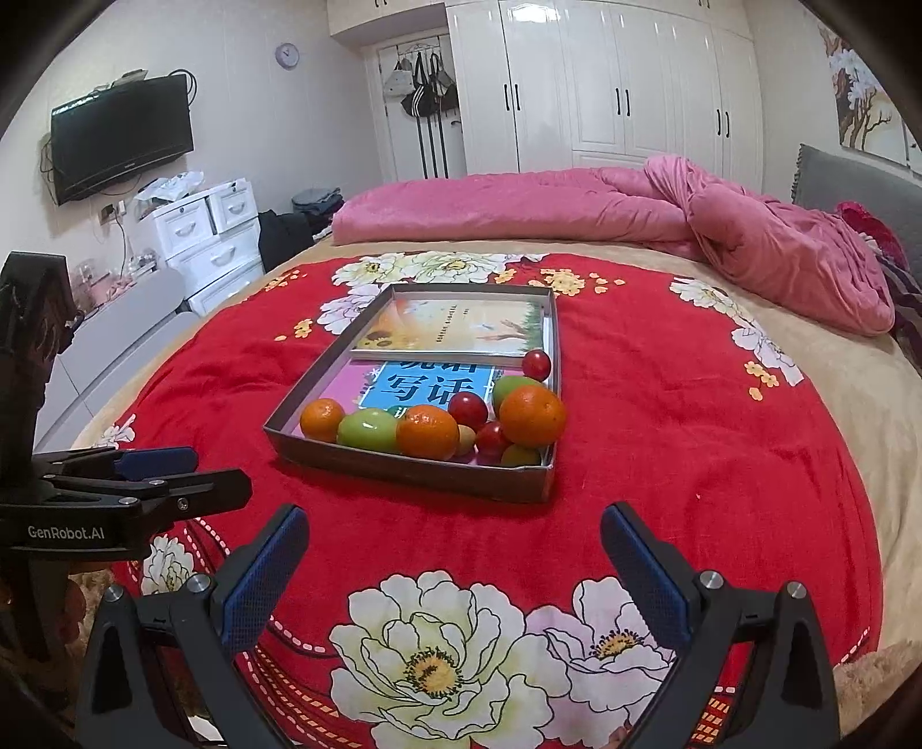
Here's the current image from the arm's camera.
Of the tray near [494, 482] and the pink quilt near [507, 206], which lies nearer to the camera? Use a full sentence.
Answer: The tray near [494, 482] and the pink quilt near [507, 206] differ in depth, and the closer of them is the tray.
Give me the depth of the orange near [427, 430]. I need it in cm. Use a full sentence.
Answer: In camera coordinates, the orange near [427, 430] has a depth of 22.5 cm.
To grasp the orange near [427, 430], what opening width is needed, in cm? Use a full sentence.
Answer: To fit around the orange near [427, 430], the fingers should spread 4.2 cm.
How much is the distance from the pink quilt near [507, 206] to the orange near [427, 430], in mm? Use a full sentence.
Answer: The pink quilt near [507, 206] and the orange near [427, 430] sit about 702 mm from each other.
